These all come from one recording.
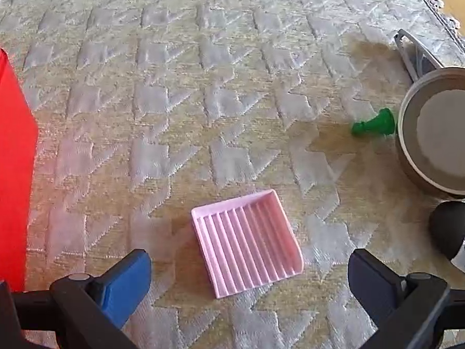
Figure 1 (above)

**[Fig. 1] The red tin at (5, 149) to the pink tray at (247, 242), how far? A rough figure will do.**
5 in

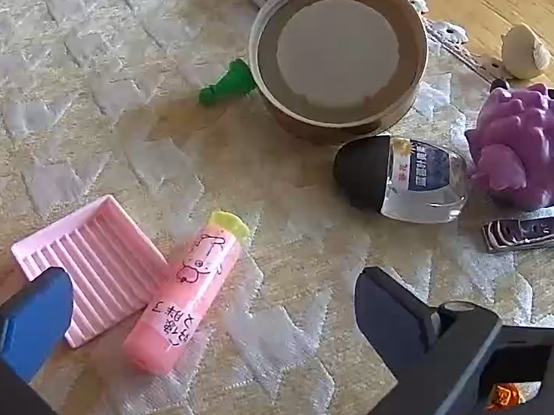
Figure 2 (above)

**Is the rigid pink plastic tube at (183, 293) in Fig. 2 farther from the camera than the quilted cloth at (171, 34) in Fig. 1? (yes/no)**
No

